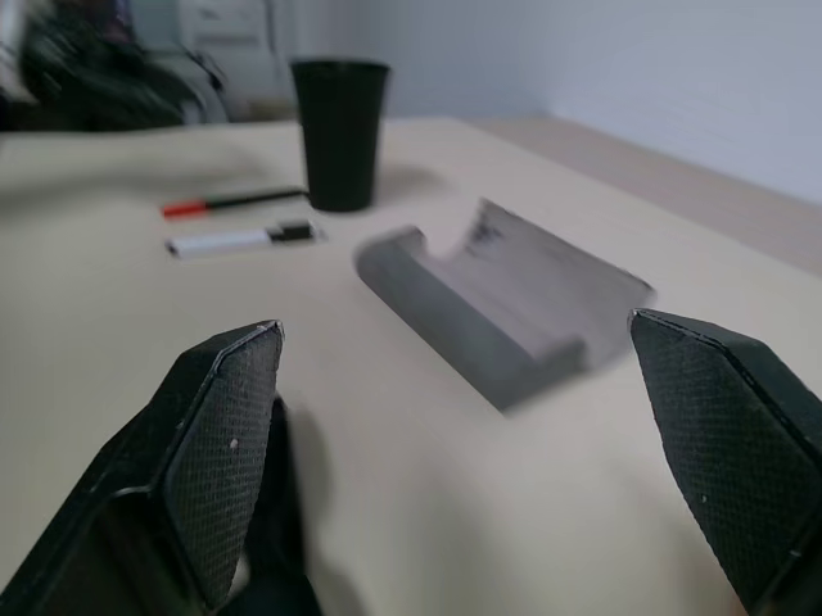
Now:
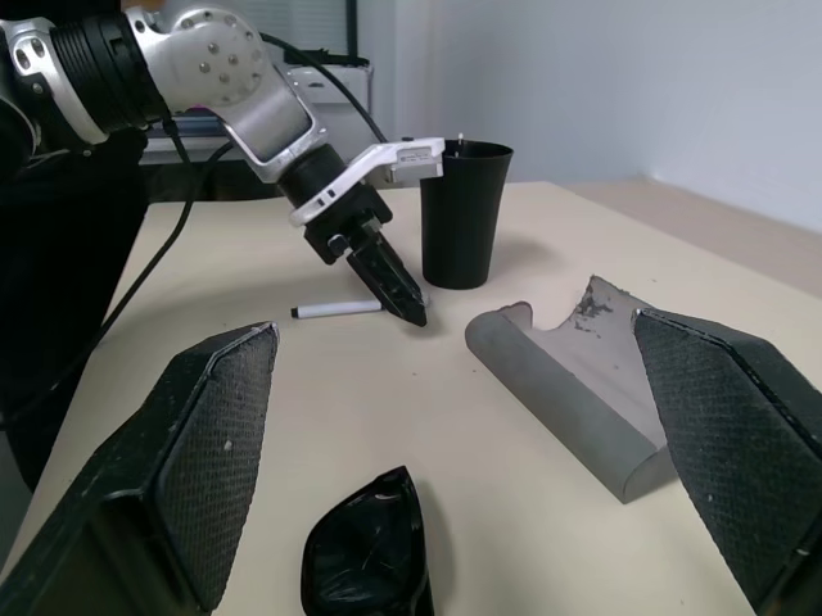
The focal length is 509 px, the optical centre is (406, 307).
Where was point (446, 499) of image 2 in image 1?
[330, 427]
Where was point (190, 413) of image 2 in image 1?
on the gripper
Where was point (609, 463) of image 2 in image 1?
[493, 379]
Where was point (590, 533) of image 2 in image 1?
[474, 447]
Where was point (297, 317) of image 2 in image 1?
[177, 254]
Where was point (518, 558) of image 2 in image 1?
[401, 477]
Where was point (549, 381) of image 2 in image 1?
[437, 304]
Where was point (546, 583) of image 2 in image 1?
[428, 497]
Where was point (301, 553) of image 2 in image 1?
hidden
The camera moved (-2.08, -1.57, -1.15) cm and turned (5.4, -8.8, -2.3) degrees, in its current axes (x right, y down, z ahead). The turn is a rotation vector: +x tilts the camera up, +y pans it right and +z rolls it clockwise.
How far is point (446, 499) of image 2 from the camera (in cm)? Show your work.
Match in image 1: (330, 427)
Lens distortion: small
Without the rotation = (330, 427) rotated by (-5.4, 8.8, 2.3) degrees = (402, 476)
Disparity in x = 402 - 446 = -44 px
Pixels from centre = 402 - 406 = -4 px
Depth = (focal length × move right - pixels from centre × move ahead) / disparity = (509 × (-2.08) - (-4) × (-1.15)) / (-44) = (-1058.72 - 4.6) / (-44) = -1063.32 / (-44) = 24.2 cm
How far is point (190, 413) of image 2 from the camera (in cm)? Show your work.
Match in image 1: it moves with the camera, so can't triangulate
Depth by eye ≈ 6.5 cm
